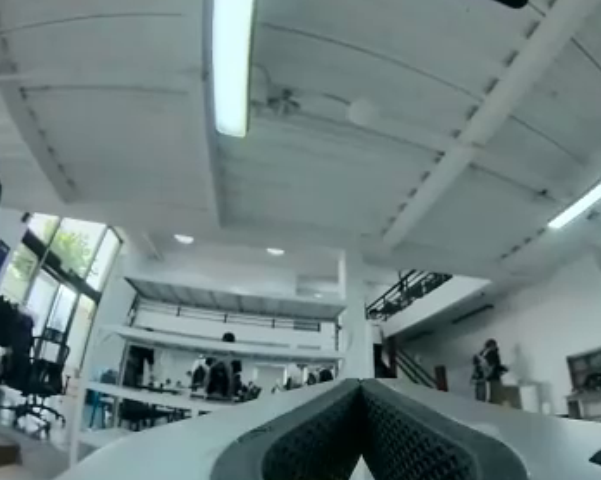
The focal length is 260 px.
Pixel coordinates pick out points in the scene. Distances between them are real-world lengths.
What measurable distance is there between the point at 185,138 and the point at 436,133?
2109mm

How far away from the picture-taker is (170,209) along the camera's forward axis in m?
3.021

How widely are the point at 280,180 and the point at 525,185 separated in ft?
8.372

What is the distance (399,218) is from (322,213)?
0.873m

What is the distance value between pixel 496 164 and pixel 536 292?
336.0 centimetres

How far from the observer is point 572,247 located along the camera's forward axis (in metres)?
2.757

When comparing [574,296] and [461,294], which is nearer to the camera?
[574,296]

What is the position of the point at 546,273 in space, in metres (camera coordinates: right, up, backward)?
(4.354, -0.564, -3.373)

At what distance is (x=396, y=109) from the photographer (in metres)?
1.760

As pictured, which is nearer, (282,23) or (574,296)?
(282,23)

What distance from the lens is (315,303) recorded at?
86.31 inches

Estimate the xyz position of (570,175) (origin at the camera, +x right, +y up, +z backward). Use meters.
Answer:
(2.725, 0.742, -1.784)

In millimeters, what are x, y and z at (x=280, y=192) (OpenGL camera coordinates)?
(-209, 487, -2701)

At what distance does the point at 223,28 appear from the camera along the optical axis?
1.122m

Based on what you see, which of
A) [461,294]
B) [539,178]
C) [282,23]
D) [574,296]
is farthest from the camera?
[461,294]

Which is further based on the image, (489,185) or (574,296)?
(574,296)

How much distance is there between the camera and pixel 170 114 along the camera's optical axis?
2.009 meters

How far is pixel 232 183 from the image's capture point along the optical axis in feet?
8.780

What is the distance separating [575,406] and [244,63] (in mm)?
5610

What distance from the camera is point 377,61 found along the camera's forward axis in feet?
4.905

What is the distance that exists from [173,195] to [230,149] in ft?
3.299

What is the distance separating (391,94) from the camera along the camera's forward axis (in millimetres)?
1667

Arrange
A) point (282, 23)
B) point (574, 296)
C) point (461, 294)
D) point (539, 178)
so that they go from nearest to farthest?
point (282, 23)
point (539, 178)
point (574, 296)
point (461, 294)
